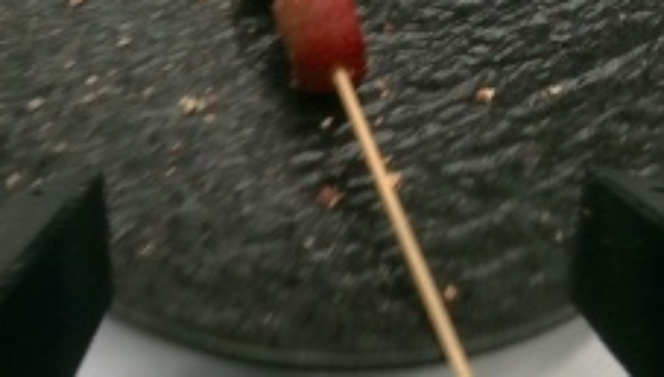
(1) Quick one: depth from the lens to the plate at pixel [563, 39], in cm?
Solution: Roughly 17.6 cm from the viewpoint.
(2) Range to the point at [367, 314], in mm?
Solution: The depth is 130 mm.
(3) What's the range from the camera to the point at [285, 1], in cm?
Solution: Somewhere near 14.9 cm.
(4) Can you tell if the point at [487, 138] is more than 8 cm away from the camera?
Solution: yes
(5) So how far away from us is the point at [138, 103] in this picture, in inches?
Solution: 6.1 in from the camera.
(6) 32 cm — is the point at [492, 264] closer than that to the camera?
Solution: yes
